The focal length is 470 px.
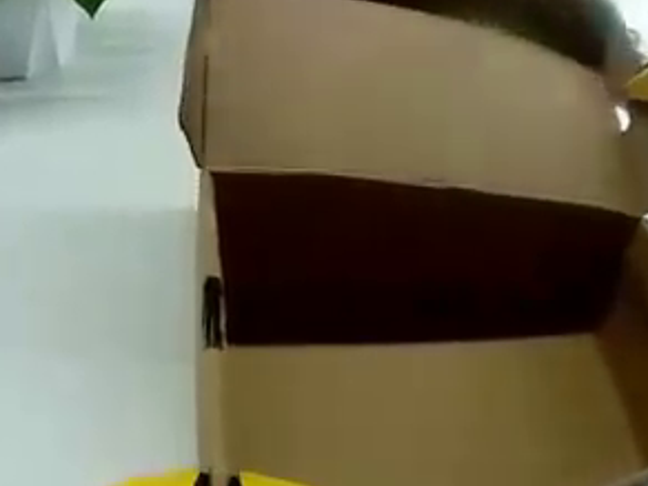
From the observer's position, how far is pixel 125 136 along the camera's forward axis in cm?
36.6

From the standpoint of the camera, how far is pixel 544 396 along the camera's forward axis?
24.4 centimetres

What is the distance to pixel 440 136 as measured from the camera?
226mm

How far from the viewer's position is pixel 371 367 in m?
0.233

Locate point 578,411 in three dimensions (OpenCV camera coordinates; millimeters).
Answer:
(158, 96, 240)

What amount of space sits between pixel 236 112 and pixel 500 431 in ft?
0.674

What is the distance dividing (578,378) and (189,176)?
0.309 m

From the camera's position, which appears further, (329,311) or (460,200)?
(329,311)

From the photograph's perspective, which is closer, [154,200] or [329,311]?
[329,311]

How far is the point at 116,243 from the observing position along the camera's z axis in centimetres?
27.3

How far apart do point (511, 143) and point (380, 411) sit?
0.157 meters

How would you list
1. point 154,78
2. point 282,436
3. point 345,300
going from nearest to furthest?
1. point 282,436
2. point 345,300
3. point 154,78

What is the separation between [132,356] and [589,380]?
0.277 meters

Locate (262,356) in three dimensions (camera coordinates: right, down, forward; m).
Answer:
(-0.029, 0.055, 0.222)

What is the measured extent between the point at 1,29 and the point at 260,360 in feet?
1.431

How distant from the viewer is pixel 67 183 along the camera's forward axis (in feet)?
1.004

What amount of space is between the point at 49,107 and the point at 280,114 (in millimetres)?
307

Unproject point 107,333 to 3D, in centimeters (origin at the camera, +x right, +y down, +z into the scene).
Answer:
(-11.2, 4.9, 22.4)

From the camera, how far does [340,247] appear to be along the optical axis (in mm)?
220

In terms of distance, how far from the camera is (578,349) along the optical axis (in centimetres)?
27.7

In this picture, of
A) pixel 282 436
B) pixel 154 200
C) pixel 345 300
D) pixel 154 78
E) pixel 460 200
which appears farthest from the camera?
pixel 154 78

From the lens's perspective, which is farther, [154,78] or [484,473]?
[154,78]

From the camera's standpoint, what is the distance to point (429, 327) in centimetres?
25.7
